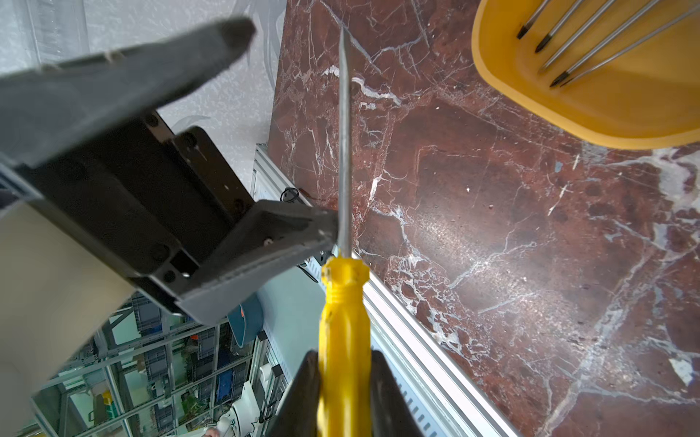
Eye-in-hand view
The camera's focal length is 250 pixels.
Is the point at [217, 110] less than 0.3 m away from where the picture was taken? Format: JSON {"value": false}
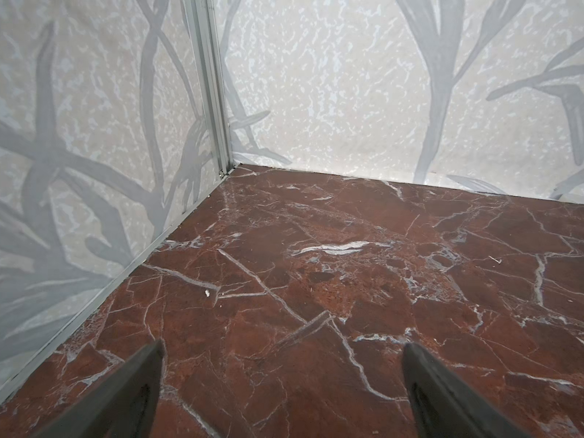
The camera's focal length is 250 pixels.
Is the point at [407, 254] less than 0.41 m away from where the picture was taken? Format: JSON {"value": true}
